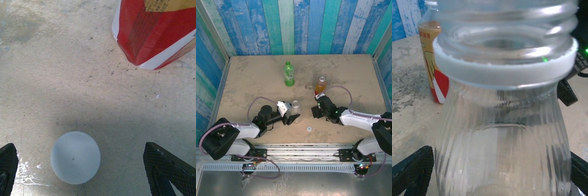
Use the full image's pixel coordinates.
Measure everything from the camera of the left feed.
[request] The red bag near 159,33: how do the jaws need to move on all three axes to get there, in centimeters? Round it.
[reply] It's 5 cm right, 6 cm up and 4 cm forward.
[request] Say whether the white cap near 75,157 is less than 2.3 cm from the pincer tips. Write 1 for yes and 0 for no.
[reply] 0
